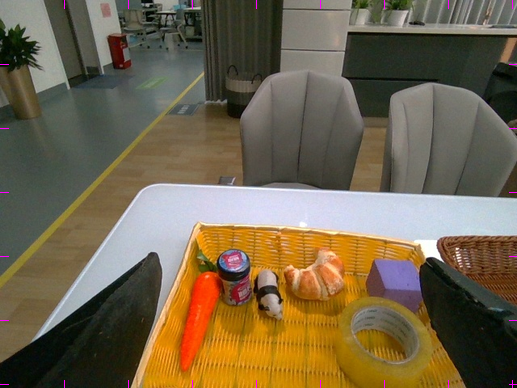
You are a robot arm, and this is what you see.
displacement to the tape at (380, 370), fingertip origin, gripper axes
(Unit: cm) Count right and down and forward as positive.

+13.0, +28.2, +13.9

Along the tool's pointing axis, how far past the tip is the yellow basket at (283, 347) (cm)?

19.9

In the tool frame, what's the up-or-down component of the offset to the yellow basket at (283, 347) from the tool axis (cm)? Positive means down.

+32.5

